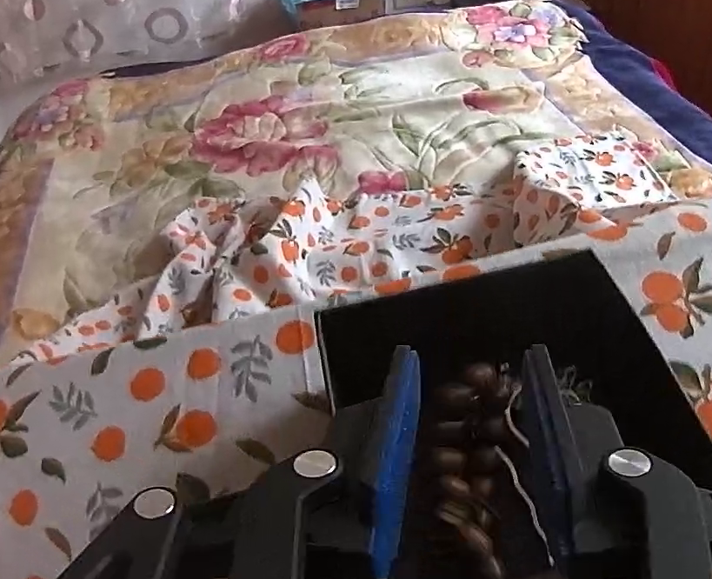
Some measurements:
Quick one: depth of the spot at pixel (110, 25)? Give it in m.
Somewhere near 1.628m.

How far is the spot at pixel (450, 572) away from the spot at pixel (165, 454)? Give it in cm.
I'd say 14.7cm.

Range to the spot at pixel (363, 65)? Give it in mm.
It's roughly 1092mm from the lens.

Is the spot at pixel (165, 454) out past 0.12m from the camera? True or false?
True

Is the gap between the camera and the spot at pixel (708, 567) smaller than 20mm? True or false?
False

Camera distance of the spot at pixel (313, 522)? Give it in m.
I'd say 0.074m.

